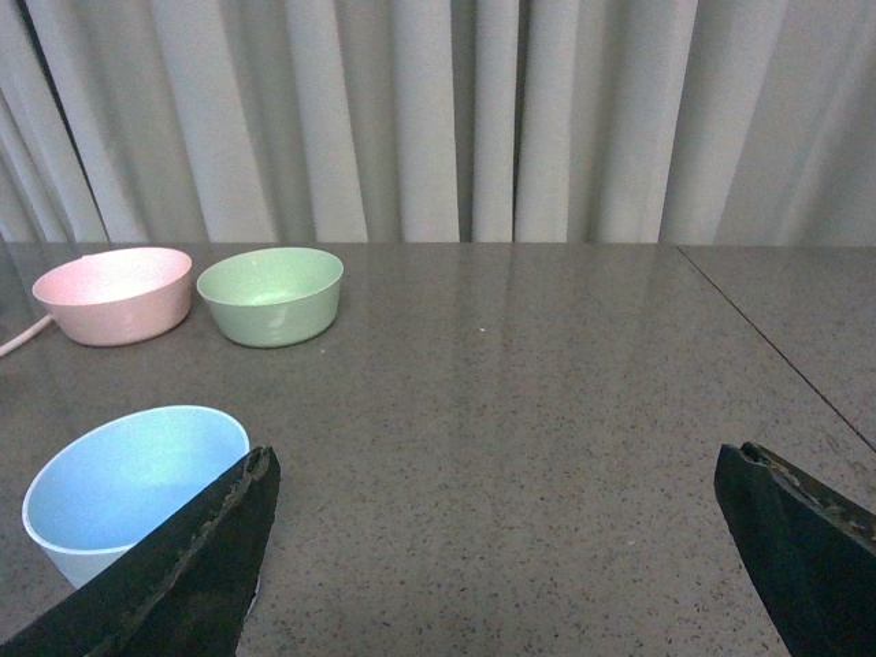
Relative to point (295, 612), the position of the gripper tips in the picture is higher.
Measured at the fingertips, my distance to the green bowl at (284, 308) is 33.7 cm.
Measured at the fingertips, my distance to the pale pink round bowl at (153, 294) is 40.8 cm.
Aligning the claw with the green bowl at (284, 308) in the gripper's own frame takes 12.5 cm left and 11.9 cm down.
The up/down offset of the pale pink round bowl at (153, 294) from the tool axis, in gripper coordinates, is 11.8 cm down.
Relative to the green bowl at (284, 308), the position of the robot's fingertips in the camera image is lower.
